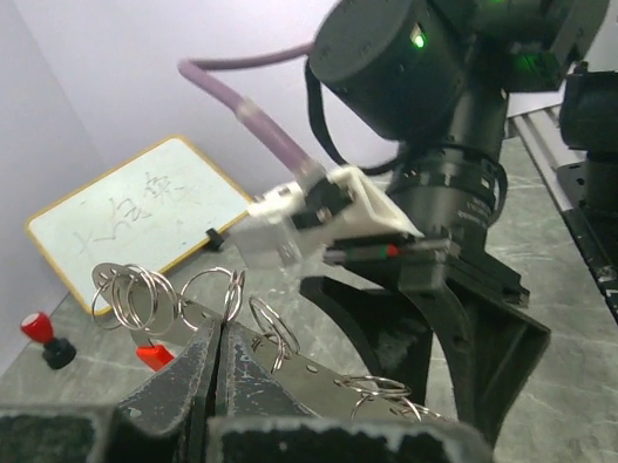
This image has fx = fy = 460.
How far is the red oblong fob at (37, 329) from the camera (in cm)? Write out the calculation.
Actual size ~ 4.0 cm
Edges: (30, 314), (44, 343)
Size in the image = sqrt((44 - 30)**2 + (343 - 314)**2) = 32 px
Distance from the camera = focal length * actual size / size in the image = 460 * 4.0 / 32 = 57.5 cm
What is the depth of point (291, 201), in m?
0.195
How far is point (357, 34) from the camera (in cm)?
21.4
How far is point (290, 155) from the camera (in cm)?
18.7
